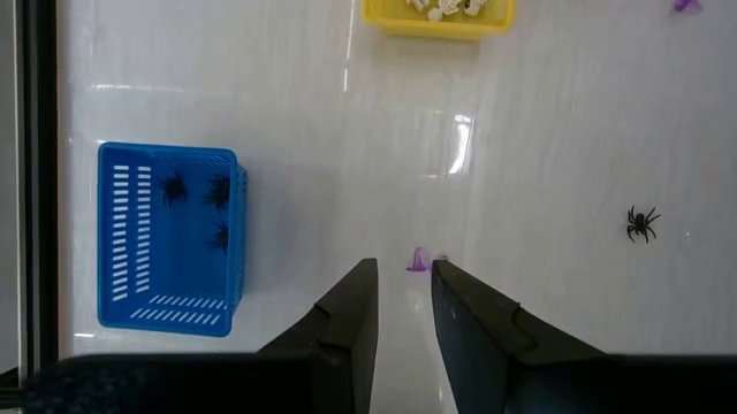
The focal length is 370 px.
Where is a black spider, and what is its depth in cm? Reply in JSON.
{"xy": [219, 196], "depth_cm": 34.4}
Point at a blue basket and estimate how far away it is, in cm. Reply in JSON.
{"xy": [169, 266], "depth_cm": 35.3}
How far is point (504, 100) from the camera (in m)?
0.328
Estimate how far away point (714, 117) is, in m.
0.321
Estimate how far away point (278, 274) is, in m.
0.353
